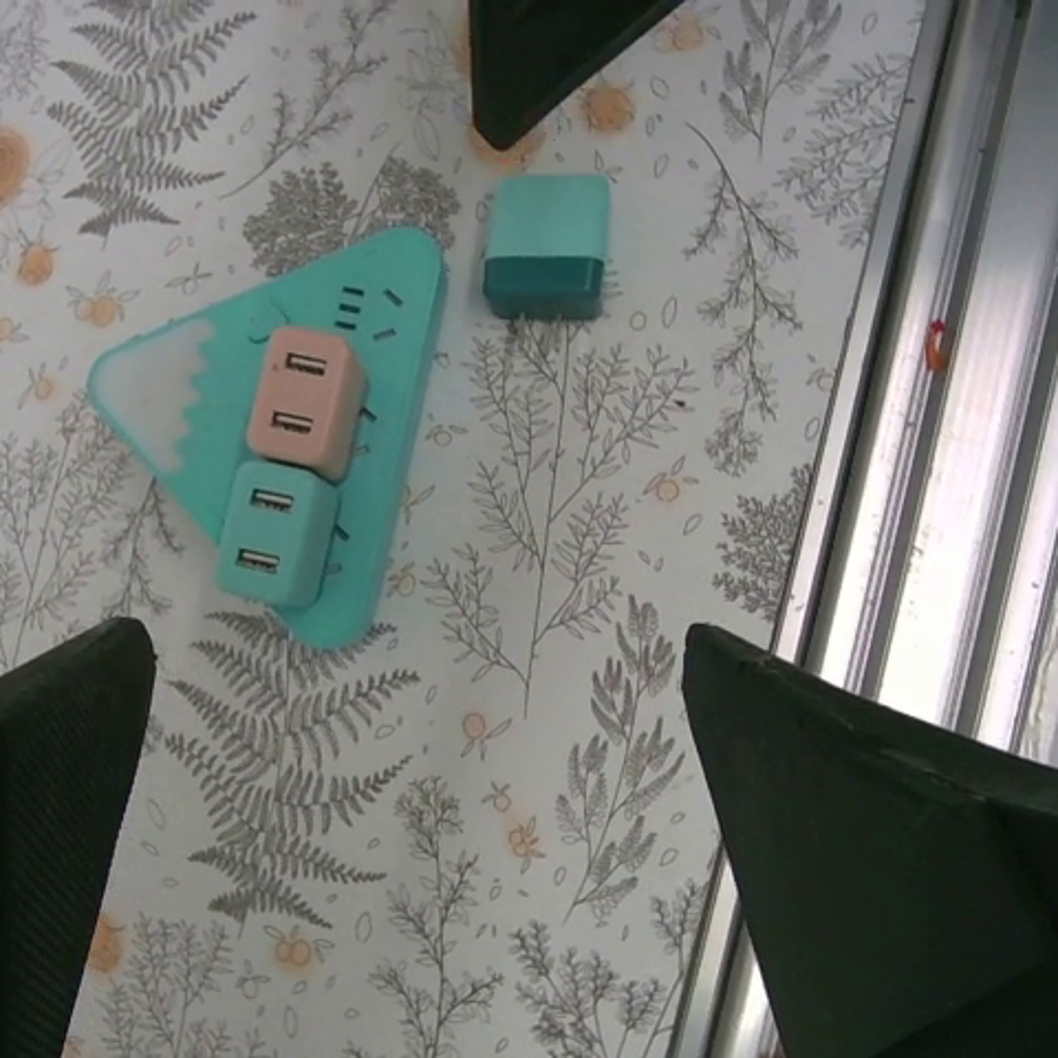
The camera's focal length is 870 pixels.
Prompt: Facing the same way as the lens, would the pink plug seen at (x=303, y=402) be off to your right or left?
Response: left

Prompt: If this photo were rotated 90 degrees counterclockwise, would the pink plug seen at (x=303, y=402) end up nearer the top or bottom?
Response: bottom

